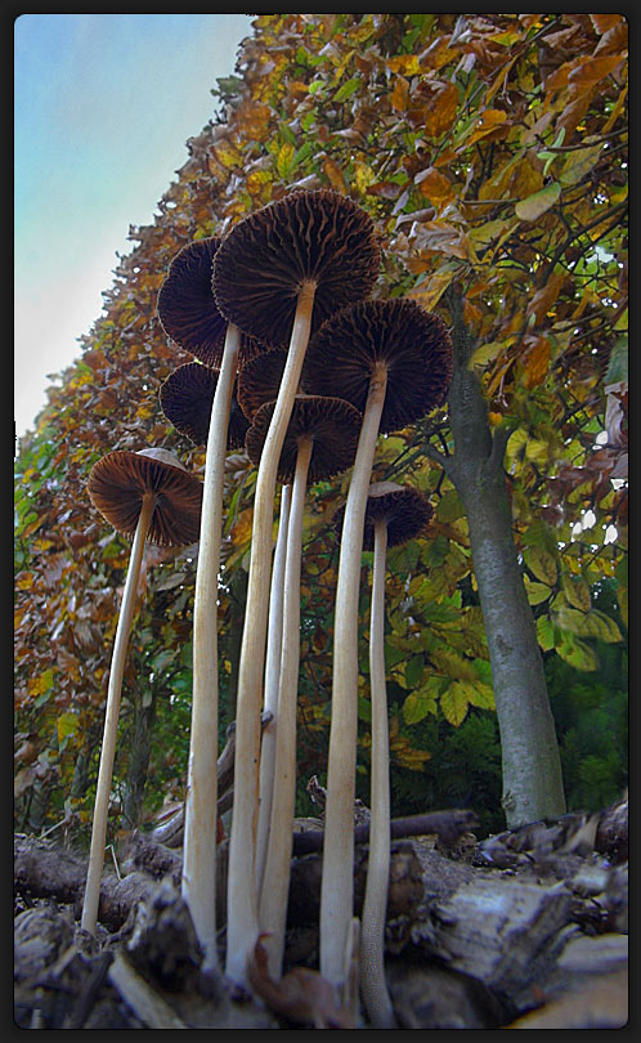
Q: Which is nearer to us in this shot, the surface at (50, 871) or the dark brown mushroom cap seen at (294, 262)?
A: the dark brown mushroom cap seen at (294, 262)
Q: Which is nearer to us in this shot, the surface at (200, 290) or the white mushroom stem seen at (256, 663)?
A: the white mushroom stem seen at (256, 663)
Q: Which is nearer to us in this shot, the surface at (552, 403) or the surface at (191, 314)?
A: the surface at (191, 314)
Q: Distance of the dark brown mushroom cap seen at (294, 262) relative to the white mushroom stem seen at (256, 663)?
A: approx. 2.4 inches
